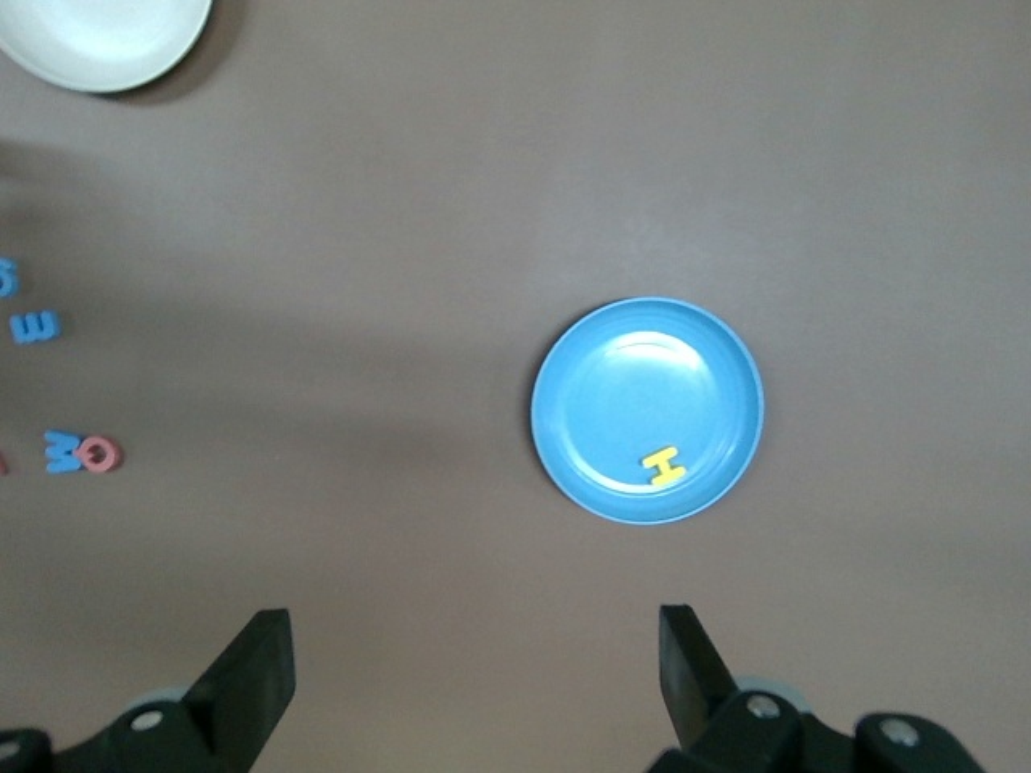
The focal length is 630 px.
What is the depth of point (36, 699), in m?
0.60
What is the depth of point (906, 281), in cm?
53.8
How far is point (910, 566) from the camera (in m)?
0.57
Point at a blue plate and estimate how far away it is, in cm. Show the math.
Pixel: (646, 411)
Edges: (532, 411), (762, 411)
Span in the image = 762 - 532 = 230 px
Actual span: about 19.6 cm
Distance = focal length * actual span / span in the image = 630 * 19.6 / 230 = 53.7 cm
